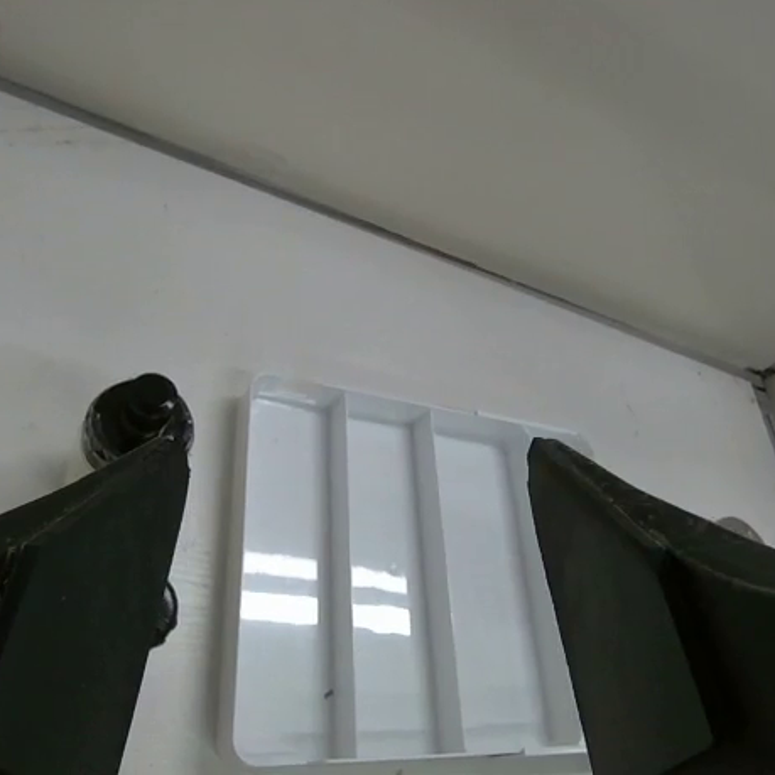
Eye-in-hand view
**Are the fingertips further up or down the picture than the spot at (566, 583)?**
up

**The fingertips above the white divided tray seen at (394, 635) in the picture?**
yes

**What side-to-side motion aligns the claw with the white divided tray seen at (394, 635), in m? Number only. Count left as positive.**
-0.016

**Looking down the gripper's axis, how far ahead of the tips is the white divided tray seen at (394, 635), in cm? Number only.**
7.7

